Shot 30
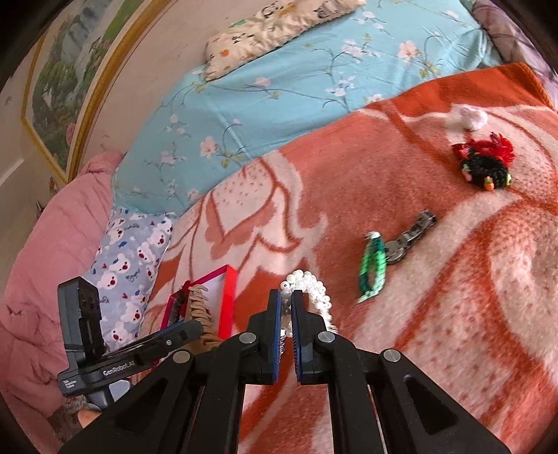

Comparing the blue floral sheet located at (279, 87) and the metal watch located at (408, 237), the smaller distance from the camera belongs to the metal watch.
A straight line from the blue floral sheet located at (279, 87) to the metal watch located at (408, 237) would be 43.0 centimetres long.
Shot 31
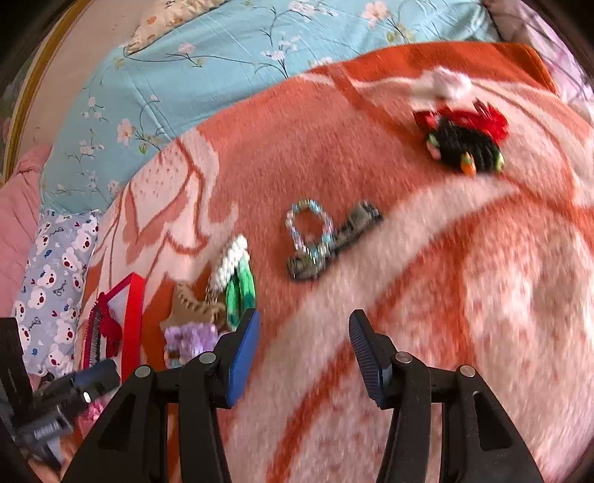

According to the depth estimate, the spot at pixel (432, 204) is 14.8 centimetres from the camera.
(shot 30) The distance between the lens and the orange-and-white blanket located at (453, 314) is 13.8 centimetres.
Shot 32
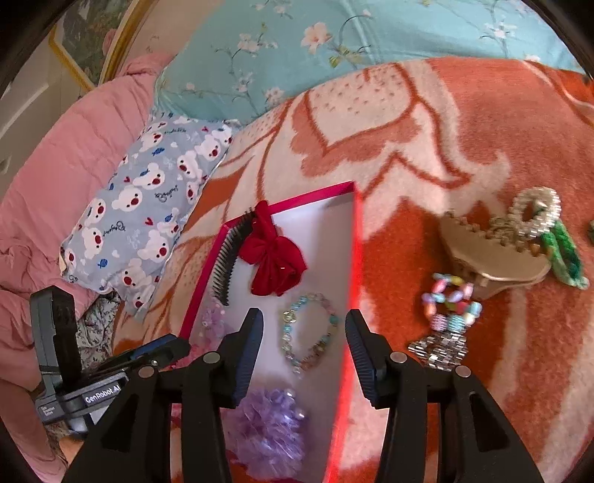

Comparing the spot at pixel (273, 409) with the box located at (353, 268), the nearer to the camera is the spot at pixel (273, 409).
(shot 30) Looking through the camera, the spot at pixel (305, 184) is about 43.8 centimetres away.
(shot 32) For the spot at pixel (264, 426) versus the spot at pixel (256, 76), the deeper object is the spot at pixel (256, 76).
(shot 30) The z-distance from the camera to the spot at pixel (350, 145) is 40.1 centimetres.
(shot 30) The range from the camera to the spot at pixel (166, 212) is 73.1 centimetres.
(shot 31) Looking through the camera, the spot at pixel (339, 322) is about 14.5 centimetres away.
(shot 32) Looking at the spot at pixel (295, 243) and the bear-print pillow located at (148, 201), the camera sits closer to the spot at pixel (295, 243).
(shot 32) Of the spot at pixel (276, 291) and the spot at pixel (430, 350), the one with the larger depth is the spot at pixel (276, 291).
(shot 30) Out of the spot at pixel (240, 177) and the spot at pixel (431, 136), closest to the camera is the spot at pixel (431, 136).
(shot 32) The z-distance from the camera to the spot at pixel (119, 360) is 16.7 centimetres.
